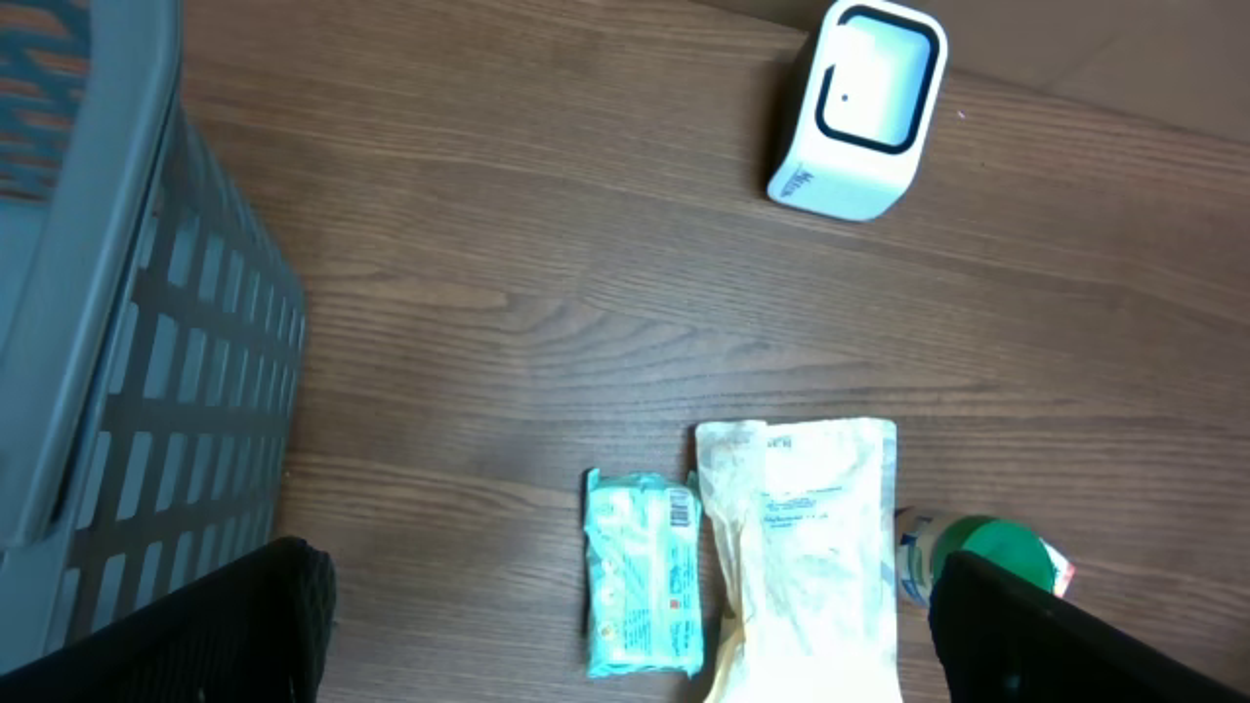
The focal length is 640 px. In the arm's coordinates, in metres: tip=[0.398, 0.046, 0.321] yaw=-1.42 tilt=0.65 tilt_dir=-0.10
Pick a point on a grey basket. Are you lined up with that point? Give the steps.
Grey basket: at (153, 295)
Where the gripper would land if lowered vertically: (531, 487)
Gap right in the image ≈ -0.122 m
Gap up in the image ≈ 0.063 m
Image right, in the arm's axes = (cos(yaw), sin(yaw)) = (cos(-1.42), sin(-1.42)) = (0.150, -0.989)
Image up, in the arm's axes = (-sin(yaw), cos(yaw)) = (0.989, 0.150)
Move = gap right × image right + gap up × image up = -0.122 × (0.150, -0.989) + 0.063 × (0.989, 0.150) = (0.044, 0.130) m
Target = tip + move = (0.398, 0.046) + (0.044, 0.130) = (0.442, 0.176) m
Distance to move = √(0.044² + 0.130²) = 0.137 m
Lined up (within 0.02 m)? 0.137 ≥ 0.02, so no
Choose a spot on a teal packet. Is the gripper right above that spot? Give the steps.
Teal packet: at (645, 510)
Where the gripper would land if lowered vertically: (531, 487)
Gap right in the image ≈ 0.071 m
Gap up in the image ≈ -0.014 m
Image right, in the arm's axes = (cos(yaw), sin(yaw)) = (cos(-1.42), sin(-1.42)) = (0.150, -0.989)
Image up, in the arm's axes = (-sin(yaw), cos(yaw)) = (0.989, 0.150)
Move = gap right × image right + gap up × image up = 0.071 × (0.150, -0.989) + (-0.014) × (0.989, 0.150) = (-0.003, -0.072) m
Target = tip + move = (0.398, 0.046) + (-0.003, -0.072) = (0.395, -0.026) m
Distance to move = √((-0.003)² + (-0.072)²) = 0.072 m
Lined up (within 0.02 m)? 0.072 ≥ 0.02, so no
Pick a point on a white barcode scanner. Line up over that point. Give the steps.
White barcode scanner: at (870, 65)
Where the gripper would land if lowered vertically: (531, 487)
Gap right in the image ≈ 0.206 m
Gap up in the image ≈ 0.275 m
Image right, in the arm's axes = (cos(yaw), sin(yaw)) = (cos(-1.42), sin(-1.42)) = (0.150, -0.989)
Image up, in the arm's axes = (-sin(yaw), cos(yaw)) = (0.989, 0.150)
Move = gap right × image right + gap up × image up = 0.206 × (0.150, -0.989) + 0.275 × (0.989, 0.150) = (0.303, -0.162) m
Target = tip + move = (0.398, 0.046) + (0.303, -0.162) = (0.701, -0.116) m
Distance to move = √(0.303² + (-0.162)²) = 0.344 m
Lined up to begin with (within 0.02 m)? 0.344 ≥ 0.02, so no
